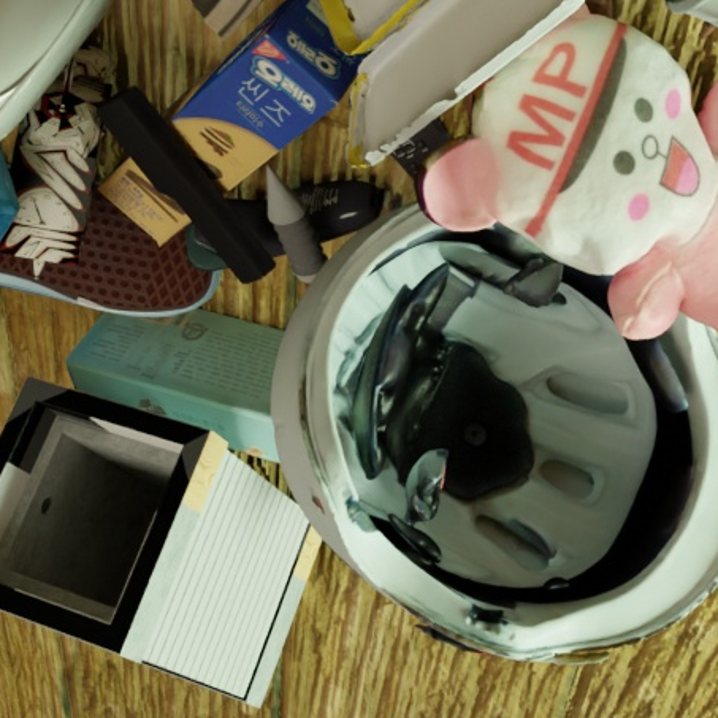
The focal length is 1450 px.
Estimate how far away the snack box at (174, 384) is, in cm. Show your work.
Edge pixels: (67, 356), (273, 428)
Real size ~ 15.0 cm
Size in the image = sqrt((273 - 67)**2 + (428 - 356)**2) = 218 px
Distance = focal length * real size / size in the image = 1450 * 15.0 / 218 = 99.8 cm
